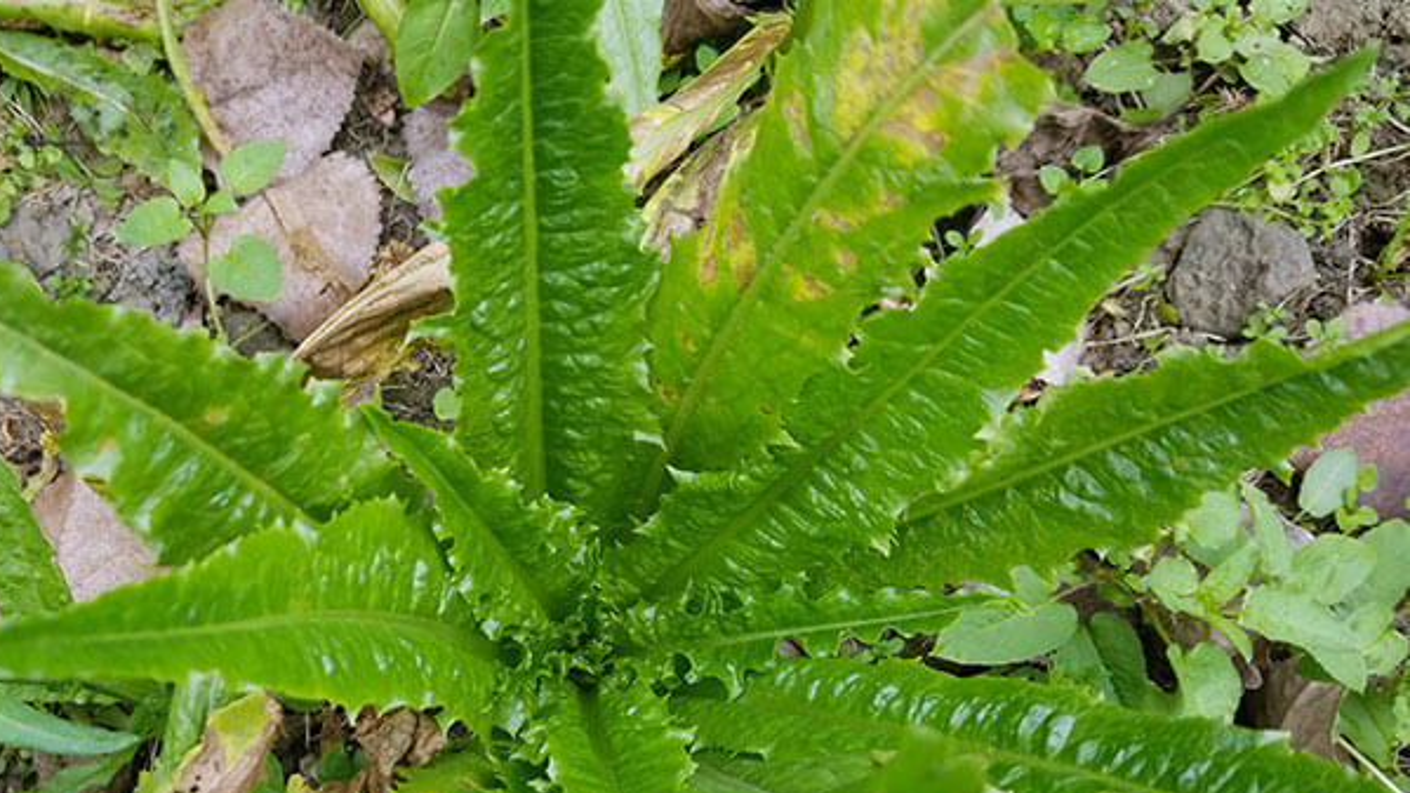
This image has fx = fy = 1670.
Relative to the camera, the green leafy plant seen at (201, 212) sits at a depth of 51.3 cm.
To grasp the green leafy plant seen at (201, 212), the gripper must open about 4.9 cm.
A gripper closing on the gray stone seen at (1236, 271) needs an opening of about 3.9 cm.
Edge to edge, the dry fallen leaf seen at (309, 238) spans 4.3 cm.
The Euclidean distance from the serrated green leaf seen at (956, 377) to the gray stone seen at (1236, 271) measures 19.6 cm.
